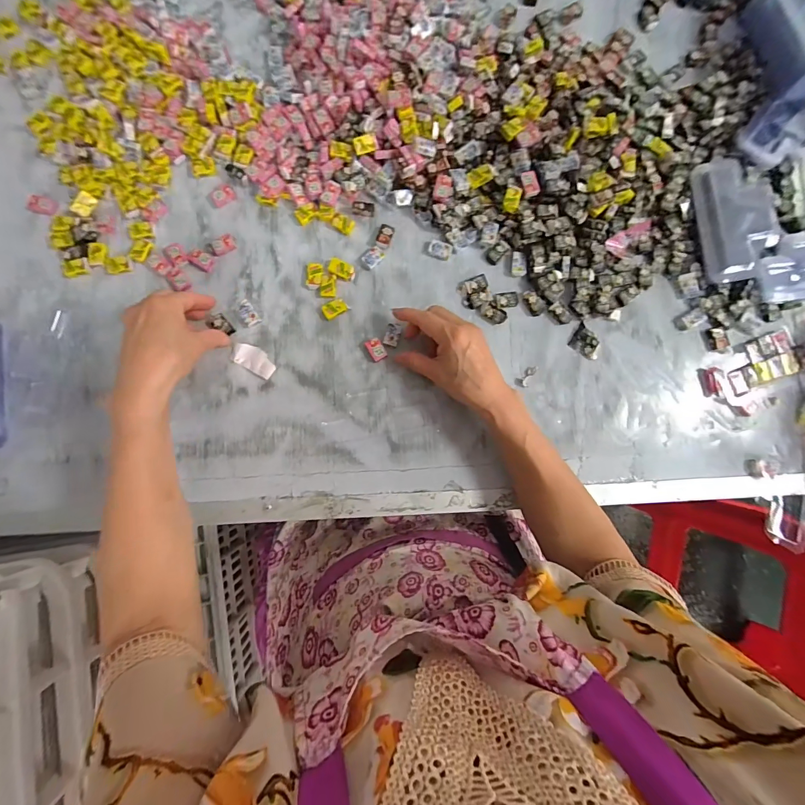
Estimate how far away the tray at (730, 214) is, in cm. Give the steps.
Opposite edges: (725, 158), (747, 280)
Physical span ≈ 14.2 cm
Span in the image = sqrt((747 - 725)^2 + (280 - 158)^2) = 124 px
Focal length ≈ 380 px
Depth = focal length * physical span / span in the image = 380 * 14.2 / 124 = 43.5 cm
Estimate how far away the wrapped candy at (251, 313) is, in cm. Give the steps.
Opposite edges: (241, 301), (256, 325)
Physical span ≈ 3.3 cm
Span in the image = sqrt((256 - 241)^2 + (325 - 301)^2) = 28 px
Depth = focal length * physical span / span in the image = 380 * 3.3 / 28 = 44.8 cm
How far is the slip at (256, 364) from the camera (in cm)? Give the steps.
Opposite edges: (233, 347), (274, 372)
Physical span ≈ 5.5 cm
Span in the image = sqrt((274 - 233)^2 + (372 - 347)^2) = 48 px
Depth = focal length * physical span / span in the image = 380 * 5.5 / 48 = 43.5 cm
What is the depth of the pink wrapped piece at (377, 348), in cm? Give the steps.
Opposite edges: (369, 339), (381, 360)
Physical span ≈ 2.9 cm
Span in the image = sqrt((381 - 369)^2 + (360 - 339)^2) = 24 px
Depth = focal length * physical span / span in the image = 380 * 2.9 / 24 = 45.9 cm
